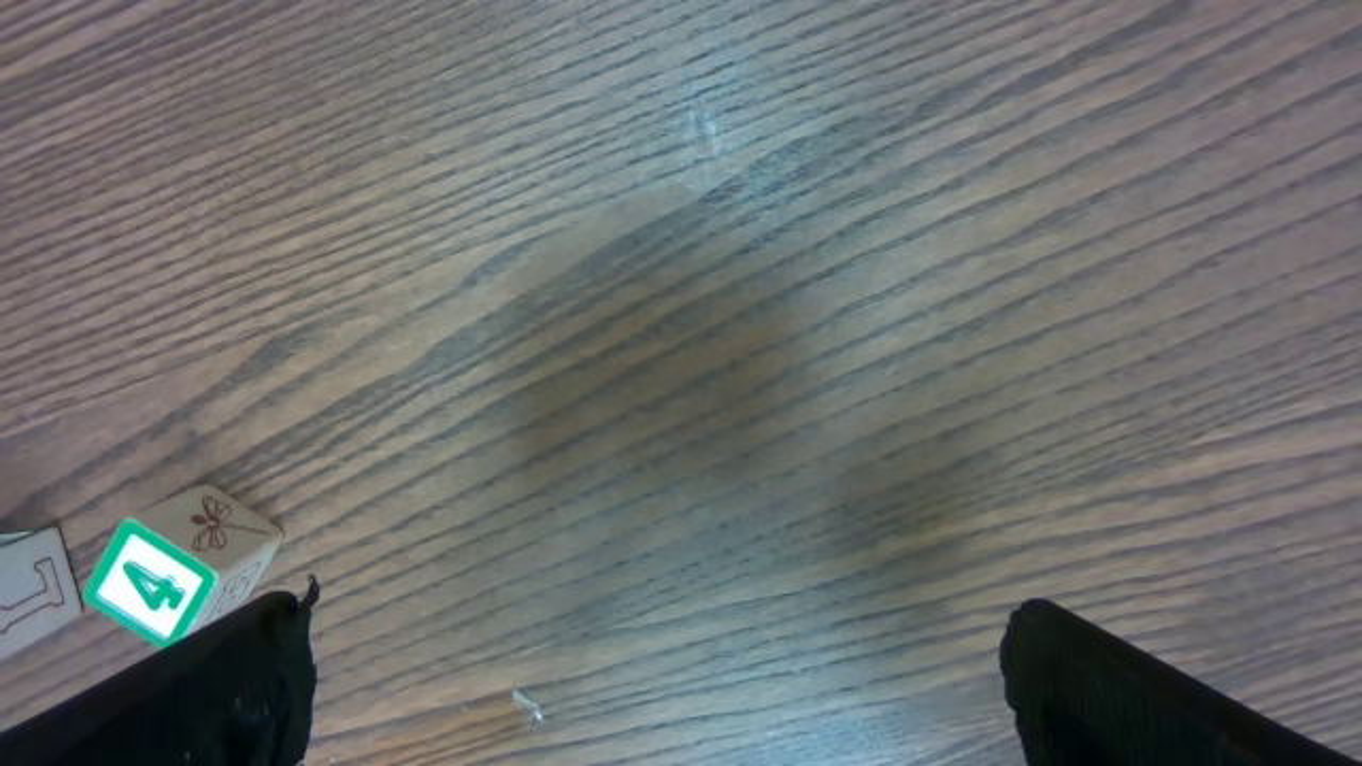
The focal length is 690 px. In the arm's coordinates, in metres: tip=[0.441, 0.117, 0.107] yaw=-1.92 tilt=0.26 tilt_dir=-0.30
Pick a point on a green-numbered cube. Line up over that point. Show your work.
Green-numbered cube: at (150, 579)
Spot straight below the gripper: (681, 436)
Offset right in the picture ≈ -0.144 m
Offset up in the picture ≈ -0.034 m
Picture right, in the arm's axes = (cos(yaw), sin(yaw)) = (cos(-1.92), sin(-1.92)) = (-0.342, -0.940)
Picture up, in the arm's axes = (-sin(yaw), cos(yaw)) = (0.940, -0.342)
Move = offset right · picture right + offset up · picture up = -0.144 · (-0.342, -0.940) + (-0.034) · (0.940, -0.342) = (0.017, 0.147) m
Goal = tip + move = (0.441, 0.117) + (0.017, 0.147) = (0.458, 0.264) m
Length of the move = √(0.017² + 0.147²) = 0.148 m
Lined up before the move (within 0.02 m)? 0.148 ≥ 0.02, so no
